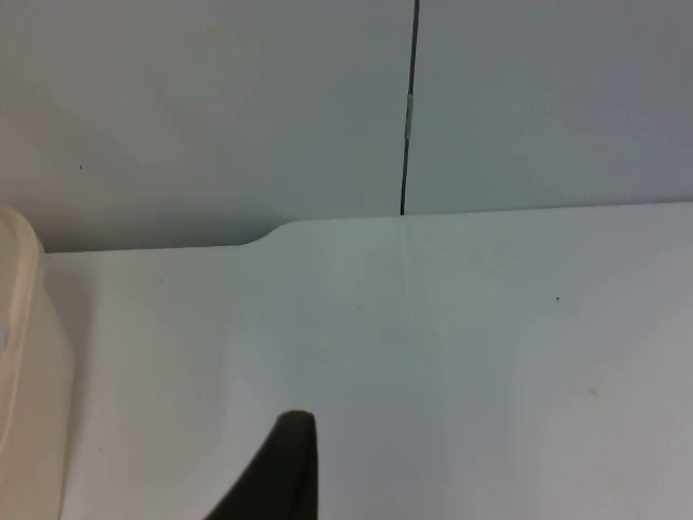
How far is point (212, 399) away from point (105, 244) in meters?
0.239

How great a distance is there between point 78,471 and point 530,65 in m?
0.459

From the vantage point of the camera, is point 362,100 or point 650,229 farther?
point 650,229

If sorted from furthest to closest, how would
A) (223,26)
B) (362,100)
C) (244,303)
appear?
(244,303) > (362,100) > (223,26)

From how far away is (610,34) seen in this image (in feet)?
1.596

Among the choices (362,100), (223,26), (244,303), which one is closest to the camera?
(223,26)

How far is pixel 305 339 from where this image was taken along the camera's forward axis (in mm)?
569

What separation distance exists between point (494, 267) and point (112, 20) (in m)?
0.377

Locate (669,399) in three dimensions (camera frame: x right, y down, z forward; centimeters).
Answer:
(25.5, 9.5, 52.4)

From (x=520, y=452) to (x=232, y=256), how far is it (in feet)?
1.033

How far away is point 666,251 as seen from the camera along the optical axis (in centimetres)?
62.1

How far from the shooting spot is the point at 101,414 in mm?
529

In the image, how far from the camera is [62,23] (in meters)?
0.462

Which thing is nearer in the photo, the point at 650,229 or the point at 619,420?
the point at 619,420

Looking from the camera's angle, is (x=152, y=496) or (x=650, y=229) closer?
(x=152, y=496)

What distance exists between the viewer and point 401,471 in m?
0.491

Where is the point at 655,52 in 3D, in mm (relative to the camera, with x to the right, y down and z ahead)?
(233, -171, 501)

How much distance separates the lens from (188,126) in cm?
54.6

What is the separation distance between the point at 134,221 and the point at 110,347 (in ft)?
0.459

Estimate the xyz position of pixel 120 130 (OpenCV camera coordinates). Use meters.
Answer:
(-0.185, -0.123, 0.548)

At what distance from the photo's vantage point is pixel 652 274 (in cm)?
60.5

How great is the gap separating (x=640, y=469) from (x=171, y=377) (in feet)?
1.212

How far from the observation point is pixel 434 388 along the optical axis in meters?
0.535
